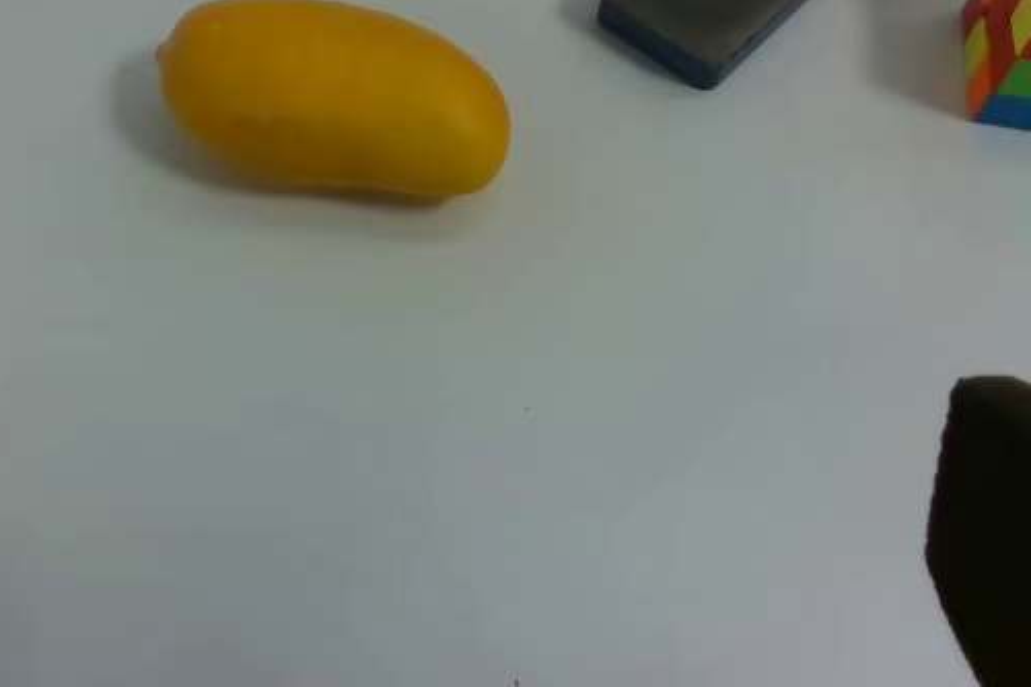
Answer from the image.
Measured across, the mango near (334, 97) comes to 1.9 inches.
The camera depth at the mango near (334, 97) is 11.5 inches.
The longest side of the mango near (334, 97) is approximately 3.4 inches.
